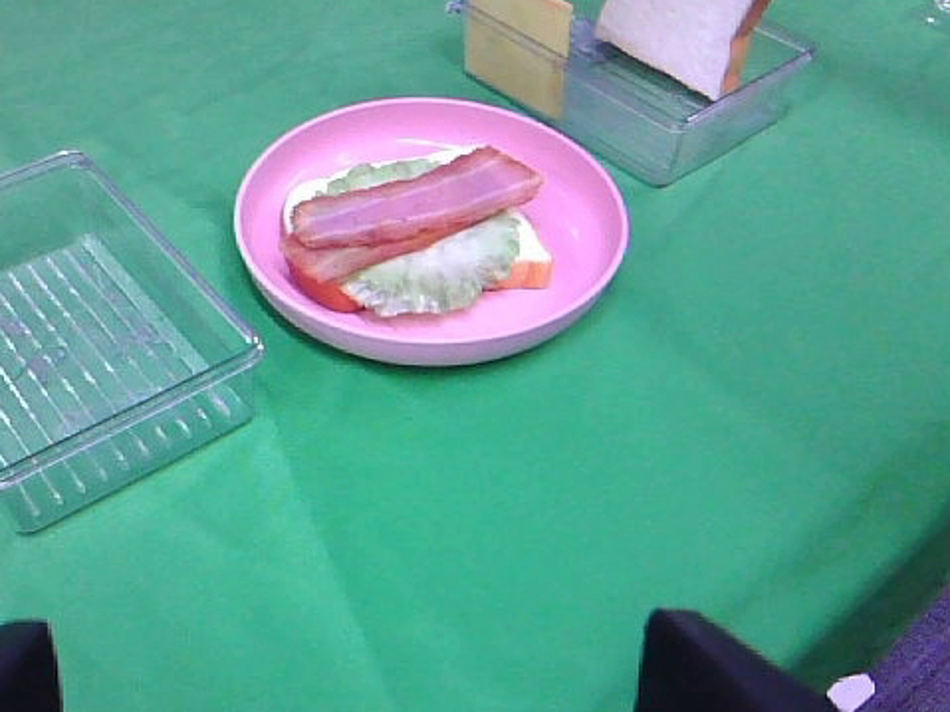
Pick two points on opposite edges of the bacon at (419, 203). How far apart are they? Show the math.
Real span ≈ 13.4 cm
Endpoints: (301, 240), (532, 170)
Span in pixels = √((532 - 301)² + (240 - 170)²) = 241 px
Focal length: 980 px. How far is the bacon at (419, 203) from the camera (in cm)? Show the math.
Depth = focal length · real span / span in pixels = 980 · 13.4 / 241 = 54.5 cm
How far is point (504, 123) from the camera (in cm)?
58.3
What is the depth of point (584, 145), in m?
0.62
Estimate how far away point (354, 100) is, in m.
0.65
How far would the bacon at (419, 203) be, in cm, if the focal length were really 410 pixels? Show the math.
Depth = focal length · real span / span in pixels = 410 · 13.4 / 241 = 22.8 cm
